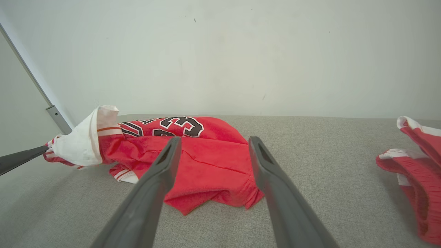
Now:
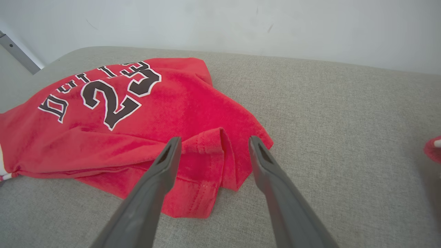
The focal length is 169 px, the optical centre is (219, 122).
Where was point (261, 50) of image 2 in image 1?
[259, 113]
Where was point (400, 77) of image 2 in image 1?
[364, 122]
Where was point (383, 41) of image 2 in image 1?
[352, 99]
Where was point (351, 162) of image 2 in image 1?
[329, 179]
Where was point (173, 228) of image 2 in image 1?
[199, 232]
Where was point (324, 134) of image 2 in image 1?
[308, 162]
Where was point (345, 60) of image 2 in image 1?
[327, 115]
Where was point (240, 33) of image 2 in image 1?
[242, 101]
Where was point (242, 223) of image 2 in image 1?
[251, 224]
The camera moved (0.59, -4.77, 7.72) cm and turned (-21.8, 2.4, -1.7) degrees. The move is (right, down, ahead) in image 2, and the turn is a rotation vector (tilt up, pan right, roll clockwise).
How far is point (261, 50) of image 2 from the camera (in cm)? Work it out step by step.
Match in image 1: (259, 113)
Lens distortion: small
Without the rotation = (259, 113) rotated by (21.8, -2.4, 1.7) degrees = (256, 45)
Shift in x = 256 - 261 = -5 px, too small to triangulate
Depth by eye: about 43.2 cm
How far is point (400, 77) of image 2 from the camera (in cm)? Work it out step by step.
Match in image 1: (364, 122)
Lens distortion: too large to triangulate
Depth by eye: about 23.7 cm
